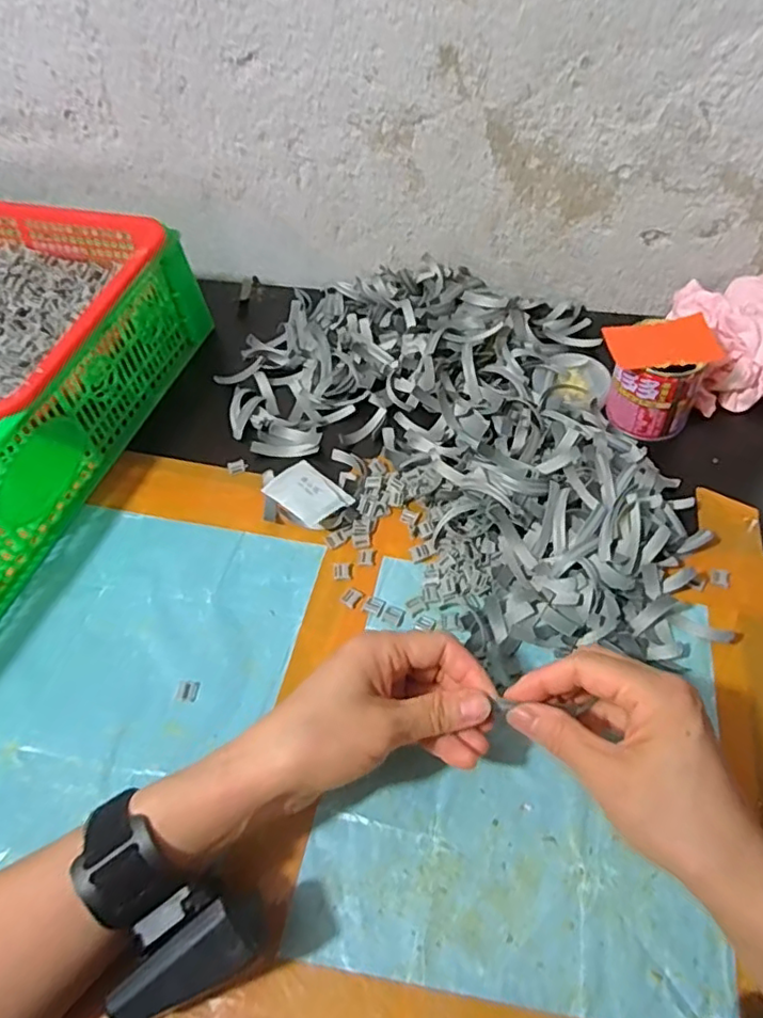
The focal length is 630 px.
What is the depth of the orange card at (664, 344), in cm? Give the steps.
Opposite edges: (609, 353), (716, 336)
Actual span ~ 8.1 cm
Span in pixels = sqrt((716 - 609)**2 + (353 - 336)**2) = 108 px
Depth = focal length * actual span / span in pixels = 630 * 8.1 / 108 = 47.2 cm
